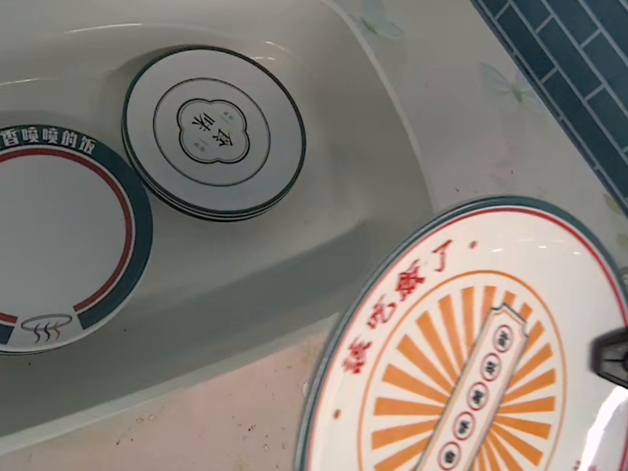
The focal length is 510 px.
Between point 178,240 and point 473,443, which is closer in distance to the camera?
point 473,443

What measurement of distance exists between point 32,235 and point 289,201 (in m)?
0.237

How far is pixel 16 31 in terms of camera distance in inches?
16.84

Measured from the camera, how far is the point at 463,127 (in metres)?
0.672

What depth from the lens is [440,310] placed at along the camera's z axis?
18.7cm

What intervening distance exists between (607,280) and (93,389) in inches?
14.29

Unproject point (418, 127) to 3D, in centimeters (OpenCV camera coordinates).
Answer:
(13.0, -12.7, 64.0)

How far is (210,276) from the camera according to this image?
47.3cm

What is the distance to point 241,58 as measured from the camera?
1.769ft

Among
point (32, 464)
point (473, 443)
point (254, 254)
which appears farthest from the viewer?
point (254, 254)

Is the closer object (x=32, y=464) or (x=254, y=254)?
(x=32, y=464)

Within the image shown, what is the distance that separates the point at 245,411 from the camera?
0.448m

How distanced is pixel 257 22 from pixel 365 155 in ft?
0.577

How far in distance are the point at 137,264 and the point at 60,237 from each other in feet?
0.217

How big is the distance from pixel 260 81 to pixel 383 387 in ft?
1.414

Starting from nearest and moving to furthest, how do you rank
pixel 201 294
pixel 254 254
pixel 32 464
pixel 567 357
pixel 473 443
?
1. pixel 473 443
2. pixel 567 357
3. pixel 32 464
4. pixel 201 294
5. pixel 254 254

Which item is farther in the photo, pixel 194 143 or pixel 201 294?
pixel 194 143

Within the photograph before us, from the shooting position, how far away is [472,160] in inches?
25.85

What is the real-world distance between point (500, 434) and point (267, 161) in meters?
0.364

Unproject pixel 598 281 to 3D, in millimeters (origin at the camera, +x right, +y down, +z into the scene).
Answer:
(125, 19, 226)

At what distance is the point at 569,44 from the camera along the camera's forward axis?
76.4 cm

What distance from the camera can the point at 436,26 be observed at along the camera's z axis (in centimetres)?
72.3

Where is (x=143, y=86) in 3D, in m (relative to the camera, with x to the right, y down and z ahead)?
(-0.167, -0.134, 0.484)
